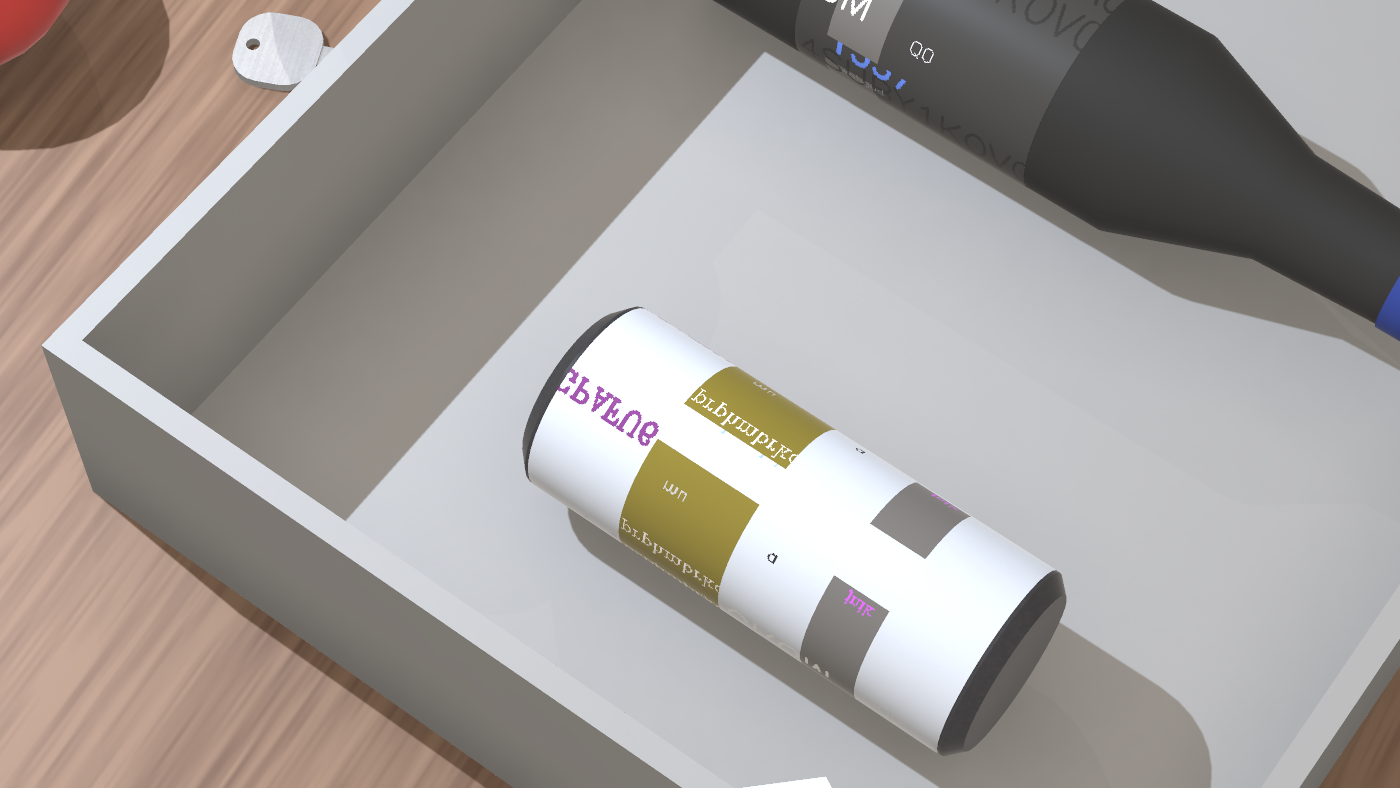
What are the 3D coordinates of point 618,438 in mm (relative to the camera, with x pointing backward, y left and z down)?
(-720, 20, 11)

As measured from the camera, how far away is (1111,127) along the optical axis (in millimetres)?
764

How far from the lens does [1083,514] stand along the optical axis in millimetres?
766

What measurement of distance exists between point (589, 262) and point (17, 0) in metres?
0.170

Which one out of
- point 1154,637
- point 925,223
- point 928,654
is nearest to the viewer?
point 928,654

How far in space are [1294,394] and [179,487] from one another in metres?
0.294

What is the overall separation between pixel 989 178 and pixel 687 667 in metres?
0.171

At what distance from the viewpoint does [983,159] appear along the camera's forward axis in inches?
31.43

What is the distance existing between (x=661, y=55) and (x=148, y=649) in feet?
0.739

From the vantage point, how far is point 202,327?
29.73 inches

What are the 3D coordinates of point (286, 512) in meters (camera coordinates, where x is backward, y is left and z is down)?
(-0.683, 0.096, 0.027)

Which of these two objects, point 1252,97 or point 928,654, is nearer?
point 928,654

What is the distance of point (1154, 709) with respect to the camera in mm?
739

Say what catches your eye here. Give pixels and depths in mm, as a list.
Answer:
- can (793, 529): 706 mm

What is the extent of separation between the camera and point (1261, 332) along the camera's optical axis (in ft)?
2.607

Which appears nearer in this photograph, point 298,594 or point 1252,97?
point 298,594

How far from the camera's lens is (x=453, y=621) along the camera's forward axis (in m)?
0.669

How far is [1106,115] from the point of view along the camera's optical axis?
2.507ft
